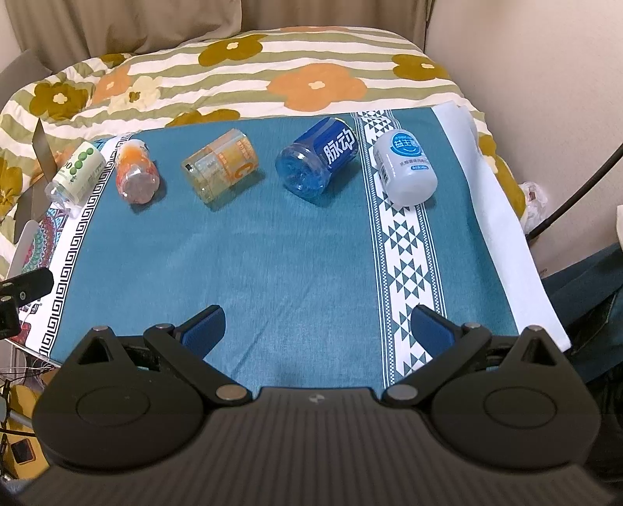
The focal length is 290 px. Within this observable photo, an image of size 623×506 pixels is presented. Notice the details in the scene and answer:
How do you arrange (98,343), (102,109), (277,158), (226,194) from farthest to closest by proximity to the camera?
(102,109) → (226,194) → (277,158) → (98,343)

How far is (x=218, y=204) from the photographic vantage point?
34.1 cm

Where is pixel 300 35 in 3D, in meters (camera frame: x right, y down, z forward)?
(-0.063, -0.824, 0.966)

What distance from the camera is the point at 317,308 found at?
0.277 meters

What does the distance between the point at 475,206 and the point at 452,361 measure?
28.7 cm

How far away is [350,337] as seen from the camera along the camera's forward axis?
0.857 ft

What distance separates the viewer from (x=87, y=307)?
269 mm

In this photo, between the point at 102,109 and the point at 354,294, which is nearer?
the point at 354,294

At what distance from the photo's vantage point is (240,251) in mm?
309

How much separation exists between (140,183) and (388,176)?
0.985ft

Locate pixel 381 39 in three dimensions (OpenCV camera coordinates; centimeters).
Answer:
(27.6, -84.7, 100.4)

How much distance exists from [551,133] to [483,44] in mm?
451

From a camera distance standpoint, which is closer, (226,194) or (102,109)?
(226,194)

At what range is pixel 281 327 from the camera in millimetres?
267

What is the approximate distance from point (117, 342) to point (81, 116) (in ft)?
4.202

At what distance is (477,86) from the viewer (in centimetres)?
86.1

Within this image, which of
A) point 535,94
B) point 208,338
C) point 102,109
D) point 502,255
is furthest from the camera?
point 102,109

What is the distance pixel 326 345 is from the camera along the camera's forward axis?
0.258 metres

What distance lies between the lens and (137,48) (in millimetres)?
1151

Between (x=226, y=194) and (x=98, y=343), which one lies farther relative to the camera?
(x=226, y=194)

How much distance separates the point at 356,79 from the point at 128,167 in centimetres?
74.3

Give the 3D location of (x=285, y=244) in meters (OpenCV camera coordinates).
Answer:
(-0.033, 0.006, 0.313)

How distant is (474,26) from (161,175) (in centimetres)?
114.8
